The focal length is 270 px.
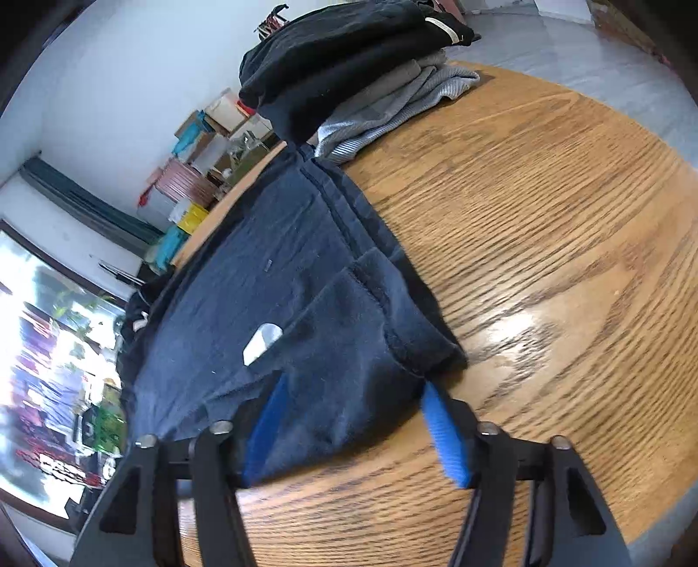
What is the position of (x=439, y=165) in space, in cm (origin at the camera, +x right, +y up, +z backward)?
(7.1, 10.7, -18.1)

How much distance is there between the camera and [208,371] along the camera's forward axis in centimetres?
24.0

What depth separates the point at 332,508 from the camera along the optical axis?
0.381 ft

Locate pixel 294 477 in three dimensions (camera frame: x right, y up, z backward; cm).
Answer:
(-3.4, -10.9, -13.8)

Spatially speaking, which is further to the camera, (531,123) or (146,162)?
(146,162)

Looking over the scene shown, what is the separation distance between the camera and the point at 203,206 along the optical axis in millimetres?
2257

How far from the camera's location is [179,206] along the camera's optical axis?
191.6 cm

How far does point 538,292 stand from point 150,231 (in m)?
3.347

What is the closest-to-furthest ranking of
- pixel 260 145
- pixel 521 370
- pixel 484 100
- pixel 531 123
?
pixel 521 370, pixel 531 123, pixel 484 100, pixel 260 145

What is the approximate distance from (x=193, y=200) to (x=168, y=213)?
1.376 ft

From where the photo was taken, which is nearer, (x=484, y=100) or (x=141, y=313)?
(x=484, y=100)

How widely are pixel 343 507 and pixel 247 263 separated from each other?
0.256 meters

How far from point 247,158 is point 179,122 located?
102.6 cm

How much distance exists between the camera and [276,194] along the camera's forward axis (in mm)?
327

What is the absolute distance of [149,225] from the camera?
235.0 cm

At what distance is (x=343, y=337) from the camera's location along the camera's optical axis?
15.1 centimetres

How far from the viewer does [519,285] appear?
0.372ft

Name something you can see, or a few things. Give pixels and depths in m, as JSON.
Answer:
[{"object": "white label", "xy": [261, 340], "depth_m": 0.188}]
